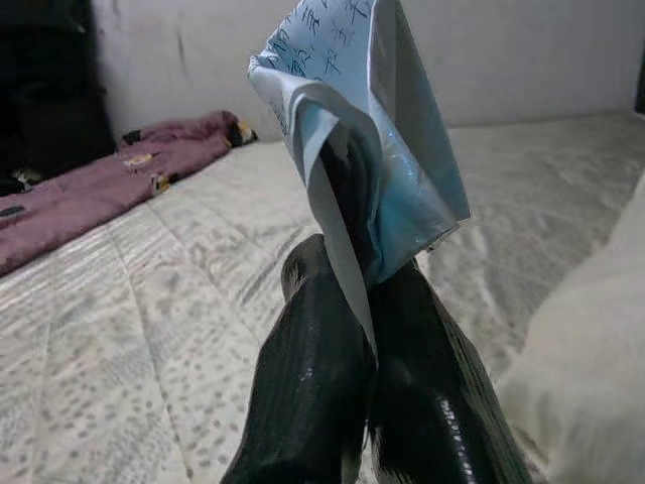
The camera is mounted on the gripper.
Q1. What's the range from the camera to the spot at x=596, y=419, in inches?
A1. Looks like 8 inches.

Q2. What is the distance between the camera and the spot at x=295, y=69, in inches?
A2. 4 inches from the camera.

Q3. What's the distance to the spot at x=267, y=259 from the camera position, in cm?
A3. Somewhere near 58 centimeters.

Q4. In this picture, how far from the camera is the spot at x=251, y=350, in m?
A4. The depth is 0.40 meters.

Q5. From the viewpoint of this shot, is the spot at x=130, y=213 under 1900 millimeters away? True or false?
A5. True.

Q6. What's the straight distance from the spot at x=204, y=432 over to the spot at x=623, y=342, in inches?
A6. Estimated: 11 inches.

